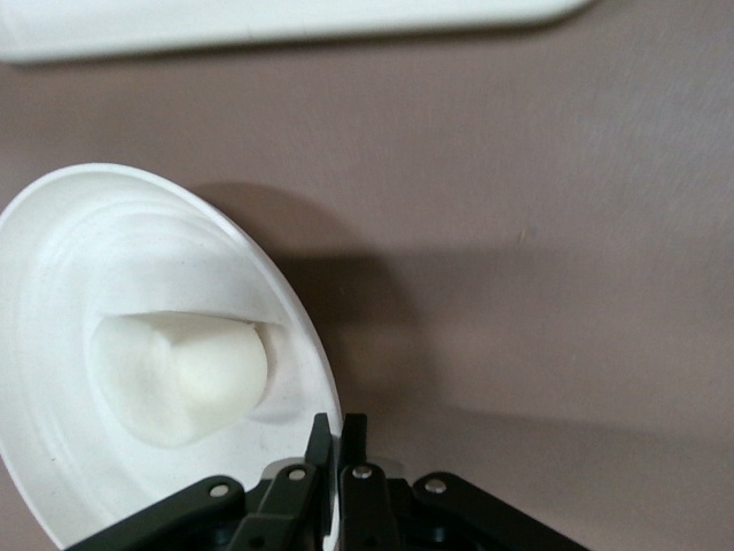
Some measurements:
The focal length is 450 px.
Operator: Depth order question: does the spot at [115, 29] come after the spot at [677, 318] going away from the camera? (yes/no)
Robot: Yes
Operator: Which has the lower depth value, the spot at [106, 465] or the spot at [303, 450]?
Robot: Of the spot at [106, 465] and the spot at [303, 450], the shallower in depth is the spot at [303, 450].
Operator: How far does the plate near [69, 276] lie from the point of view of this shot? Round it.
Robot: The camera's distance to the plate near [69, 276] comes out to 0.20 m.
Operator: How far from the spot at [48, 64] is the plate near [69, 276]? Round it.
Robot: The Euclidean distance from the plate near [69, 276] to the spot at [48, 64] measures 0.10 m.
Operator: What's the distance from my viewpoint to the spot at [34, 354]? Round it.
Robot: From the viewpoint of this photo, the spot at [34, 354] is 0.21 m away.
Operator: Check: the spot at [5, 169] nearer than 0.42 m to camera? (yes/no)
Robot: Yes
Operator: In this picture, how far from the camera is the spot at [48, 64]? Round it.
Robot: The spot at [48, 64] has a depth from the camera of 0.21 m.
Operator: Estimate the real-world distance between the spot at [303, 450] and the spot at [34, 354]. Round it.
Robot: The distance from the spot at [303, 450] to the spot at [34, 354] is 0.14 m.
